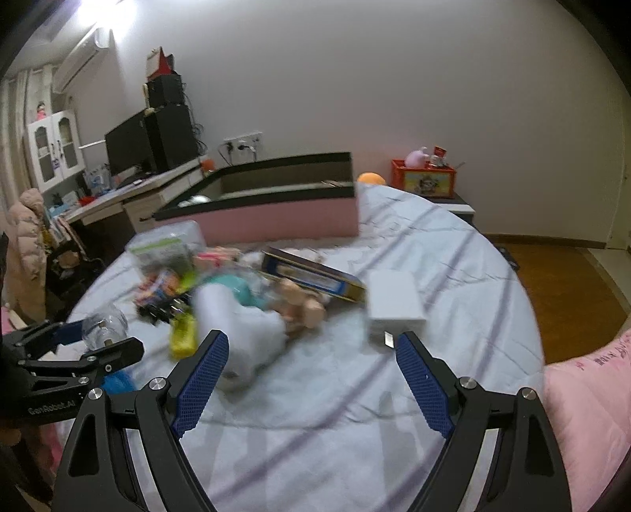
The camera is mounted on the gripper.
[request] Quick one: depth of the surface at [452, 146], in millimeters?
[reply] 1150 mm
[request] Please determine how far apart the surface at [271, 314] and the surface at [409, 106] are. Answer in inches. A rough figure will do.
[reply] 54 in
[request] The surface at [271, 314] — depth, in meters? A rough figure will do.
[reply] 0.15 m
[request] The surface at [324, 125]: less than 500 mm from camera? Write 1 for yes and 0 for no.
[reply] 0
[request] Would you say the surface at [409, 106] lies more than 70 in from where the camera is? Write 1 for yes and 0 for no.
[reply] 0
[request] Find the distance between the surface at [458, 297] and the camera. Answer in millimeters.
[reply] 167 mm
